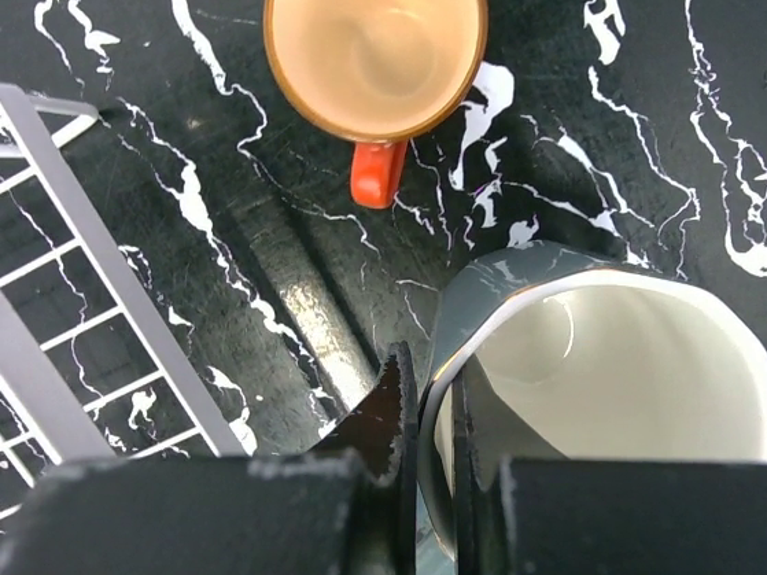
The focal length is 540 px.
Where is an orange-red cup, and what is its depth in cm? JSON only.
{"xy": [373, 45], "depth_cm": 20.2}
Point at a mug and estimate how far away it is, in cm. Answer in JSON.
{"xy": [604, 369], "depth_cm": 18.6}
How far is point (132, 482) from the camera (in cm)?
3.3
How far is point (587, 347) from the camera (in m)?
0.199
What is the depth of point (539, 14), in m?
0.200
